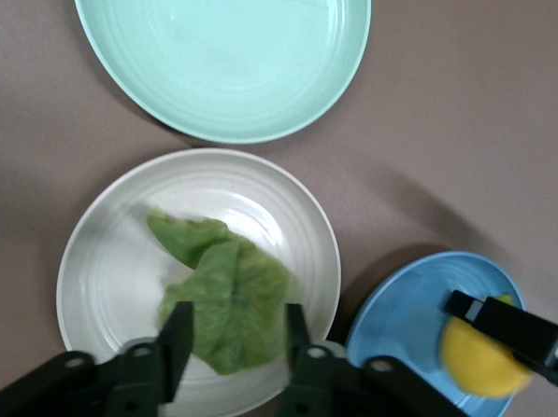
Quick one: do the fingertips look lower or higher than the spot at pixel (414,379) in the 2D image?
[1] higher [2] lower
1
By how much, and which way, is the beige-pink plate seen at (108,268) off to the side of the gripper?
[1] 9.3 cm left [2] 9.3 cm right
1
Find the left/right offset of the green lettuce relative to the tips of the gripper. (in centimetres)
1.5 cm left.
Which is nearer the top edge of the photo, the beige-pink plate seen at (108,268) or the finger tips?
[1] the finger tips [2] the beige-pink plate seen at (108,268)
2
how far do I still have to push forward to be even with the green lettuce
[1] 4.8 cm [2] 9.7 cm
2
